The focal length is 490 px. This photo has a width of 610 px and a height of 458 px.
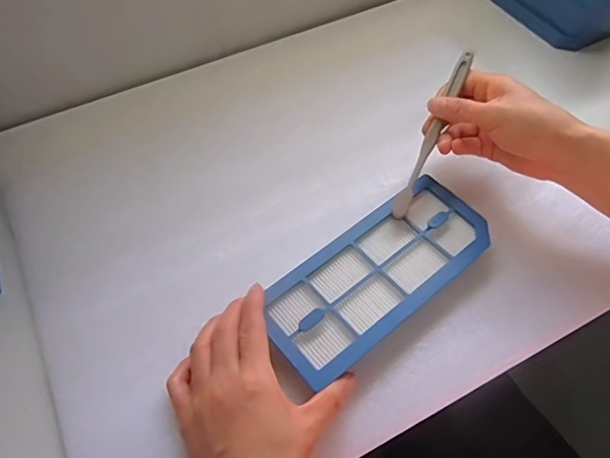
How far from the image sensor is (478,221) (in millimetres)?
419

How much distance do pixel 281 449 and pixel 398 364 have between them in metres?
0.12

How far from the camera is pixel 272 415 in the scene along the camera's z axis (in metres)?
0.30

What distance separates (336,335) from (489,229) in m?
0.17

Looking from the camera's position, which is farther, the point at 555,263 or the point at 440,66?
the point at 440,66

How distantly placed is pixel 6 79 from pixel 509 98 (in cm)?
52.7

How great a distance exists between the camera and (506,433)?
1.869ft

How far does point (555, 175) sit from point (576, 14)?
28.5 centimetres

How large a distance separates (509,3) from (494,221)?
0.36 metres

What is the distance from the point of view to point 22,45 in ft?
1.82

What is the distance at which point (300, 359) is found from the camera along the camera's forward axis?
13.78 inches

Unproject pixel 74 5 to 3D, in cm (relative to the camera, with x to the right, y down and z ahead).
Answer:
(-27.7, -26.9, 58.2)

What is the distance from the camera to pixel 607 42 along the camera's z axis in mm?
598

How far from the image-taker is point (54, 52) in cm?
57.8

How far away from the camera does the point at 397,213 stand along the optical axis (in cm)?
41.5

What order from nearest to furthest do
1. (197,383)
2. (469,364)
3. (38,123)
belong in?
(197,383)
(469,364)
(38,123)

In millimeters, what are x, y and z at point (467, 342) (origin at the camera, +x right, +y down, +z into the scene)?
(126, 88, 379)

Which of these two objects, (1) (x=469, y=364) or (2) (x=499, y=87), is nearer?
(1) (x=469, y=364)

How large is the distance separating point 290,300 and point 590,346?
1.291ft

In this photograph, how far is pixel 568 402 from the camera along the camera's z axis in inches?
22.47

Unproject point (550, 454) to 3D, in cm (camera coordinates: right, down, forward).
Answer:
(27.7, 25.4, 55.2)

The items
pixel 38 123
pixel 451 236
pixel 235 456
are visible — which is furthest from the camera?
pixel 38 123

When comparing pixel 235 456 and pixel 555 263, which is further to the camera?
pixel 555 263
